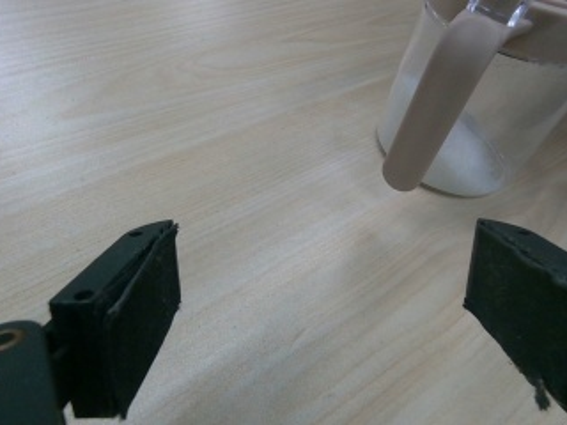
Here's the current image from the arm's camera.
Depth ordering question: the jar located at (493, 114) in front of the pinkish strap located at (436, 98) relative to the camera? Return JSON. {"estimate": false}
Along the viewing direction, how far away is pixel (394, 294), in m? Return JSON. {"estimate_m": 0.157}
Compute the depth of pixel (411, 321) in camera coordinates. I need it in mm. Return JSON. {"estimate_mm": 150}
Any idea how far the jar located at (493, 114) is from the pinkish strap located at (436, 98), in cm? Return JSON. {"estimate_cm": 4.3}
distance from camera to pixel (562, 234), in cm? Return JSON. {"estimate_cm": 18.9}
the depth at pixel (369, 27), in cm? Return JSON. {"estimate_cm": 31.3}
